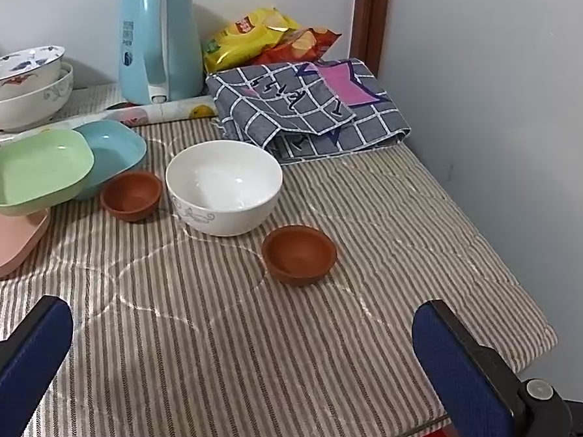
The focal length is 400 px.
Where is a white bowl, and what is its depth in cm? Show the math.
Location: (221, 184)
Edges: (167, 188), (280, 188)
Size in the image = 280 - 167 = 113 px
Real size ≈ 11.7 cm
Depth = focal length × real size / size in the image = 400 × 11.7 / 113 = 41.4 cm
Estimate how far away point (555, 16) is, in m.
0.353
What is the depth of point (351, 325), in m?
0.341
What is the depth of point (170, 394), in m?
0.288
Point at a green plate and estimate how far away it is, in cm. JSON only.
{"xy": [37, 172], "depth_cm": 45.4}
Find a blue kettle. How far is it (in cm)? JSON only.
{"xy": [160, 52], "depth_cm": 53.2}
